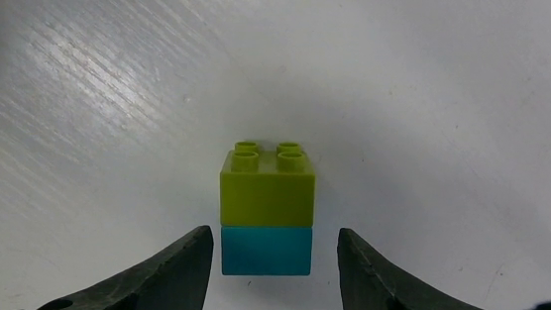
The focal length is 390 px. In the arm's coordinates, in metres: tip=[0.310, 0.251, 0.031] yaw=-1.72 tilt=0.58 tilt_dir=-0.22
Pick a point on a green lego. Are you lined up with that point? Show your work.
Green lego: at (267, 185)
Going straight down, the gripper lands at: (273, 236)
Offset right in the picture ≈ -0.002 m
Offset up in the picture ≈ 0.024 m
Picture right, in the arm's axes = (cos(yaw), sin(yaw)) = (cos(-1.72), sin(-1.72)) = (-0.149, -0.989)
Picture up, in the arm's axes = (-sin(yaw), cos(yaw)) = (0.989, -0.149)
Move = offset right * picture right + offset up * picture up = -0.002 * (-0.149, -0.989) + 0.024 * (0.989, -0.149) = (0.024, -0.002) m
New position = tip + move = (0.310, 0.251) + (0.024, -0.002) = (0.334, 0.249) m
Length of the move = sqrt(0.024^2 + (-0.002)^2) = 0.024 m
Lined up (within 0.02 m)? 0.024 >= 0.02, so no
